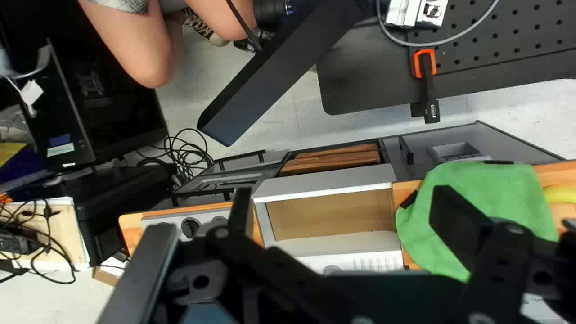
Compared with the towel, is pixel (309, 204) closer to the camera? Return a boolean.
false
